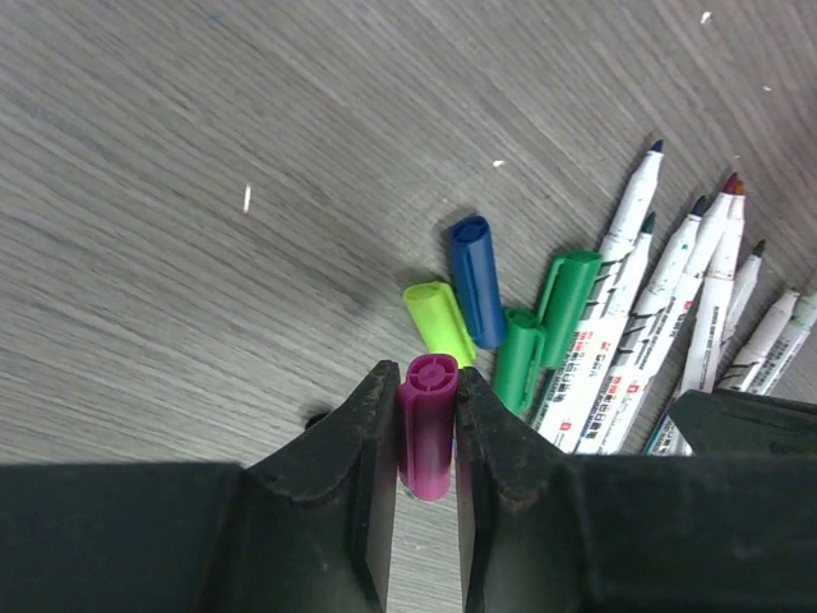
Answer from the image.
Query: How far must the fingertips go to be at the pen at <652, 303>? Answer in cm.
Result: Distance is 9 centimeters.
